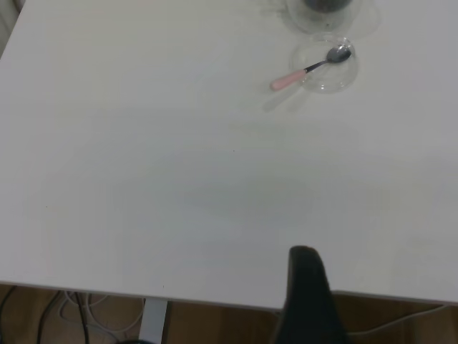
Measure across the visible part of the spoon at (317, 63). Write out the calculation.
Real span ≈ 11.7 cm
Edge pixels: (270, 85), (349, 49)
Apparent span = √((349 - 270)² + (85 - 49)²) = 87 px
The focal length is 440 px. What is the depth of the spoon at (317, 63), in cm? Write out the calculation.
Depth = focal length · real span / apparent span = 440 · 11.7 / 87 = 59.2 cm
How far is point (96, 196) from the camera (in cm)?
50.5
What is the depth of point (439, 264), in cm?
46.6
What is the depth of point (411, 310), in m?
1.230
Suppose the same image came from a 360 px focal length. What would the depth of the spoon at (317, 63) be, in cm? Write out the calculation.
Depth = focal length · real span / apparent span = 360 · 11.7 / 87 = 48.4 cm
